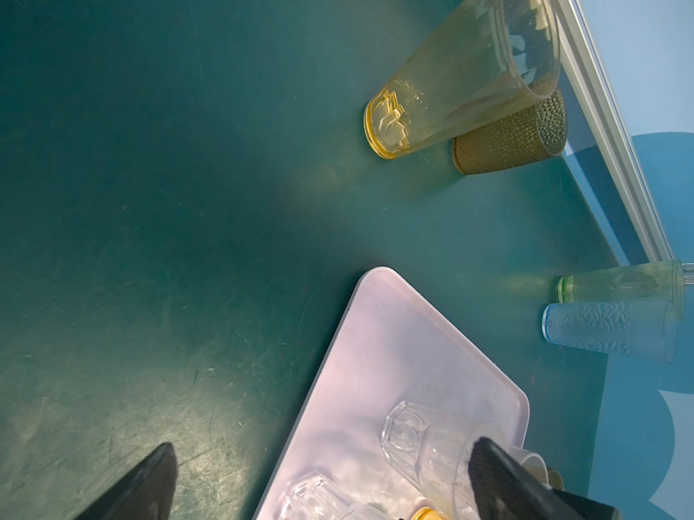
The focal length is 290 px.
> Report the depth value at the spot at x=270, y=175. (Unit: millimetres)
238 millimetres.
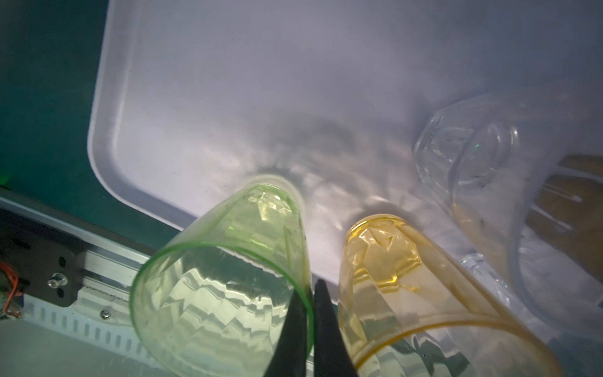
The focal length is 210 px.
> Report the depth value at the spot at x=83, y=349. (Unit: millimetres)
225 millimetres.
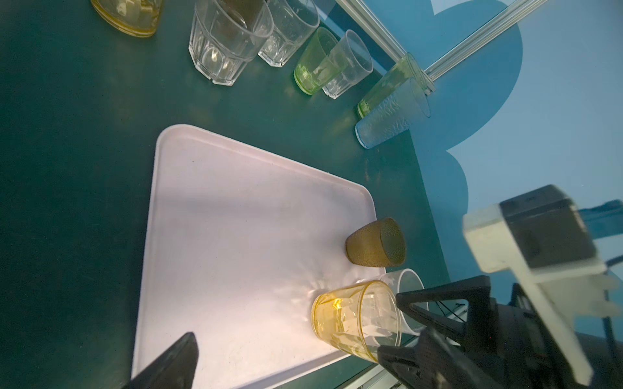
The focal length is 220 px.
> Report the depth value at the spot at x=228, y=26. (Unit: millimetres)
232 millimetres.
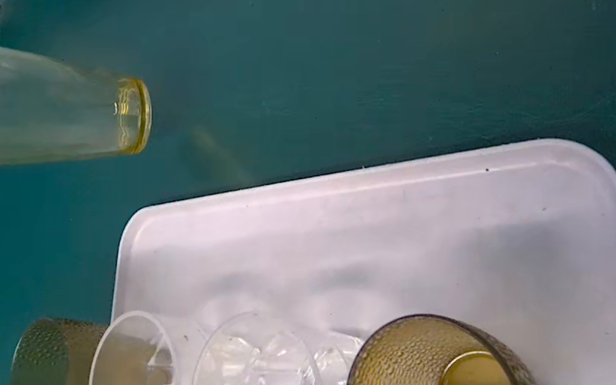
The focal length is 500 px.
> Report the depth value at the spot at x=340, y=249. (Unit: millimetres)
333 millimetres.
